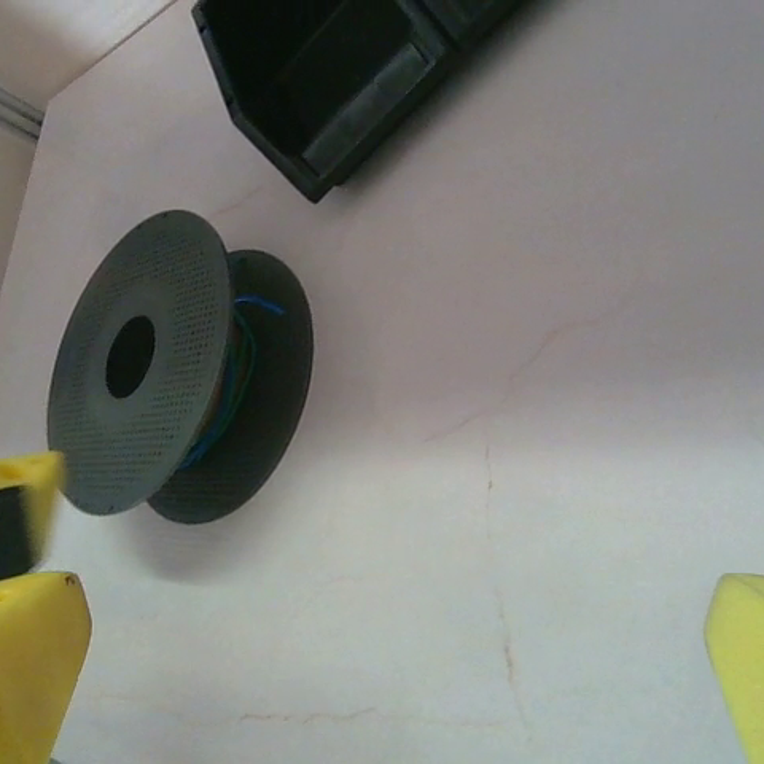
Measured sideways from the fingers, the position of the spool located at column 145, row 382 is 149 mm to the left.
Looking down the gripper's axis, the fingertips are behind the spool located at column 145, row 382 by 262 mm.
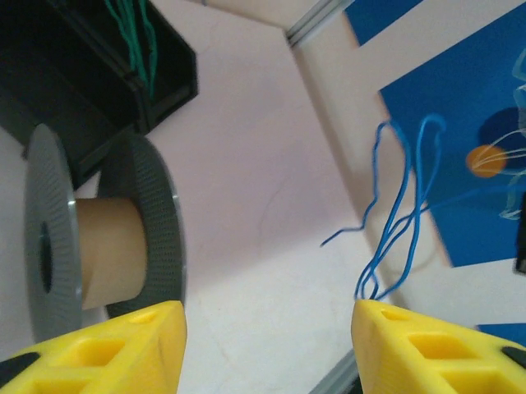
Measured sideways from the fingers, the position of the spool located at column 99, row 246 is 121 mm to the left.
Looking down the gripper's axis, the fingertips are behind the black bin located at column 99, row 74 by 324 mm.
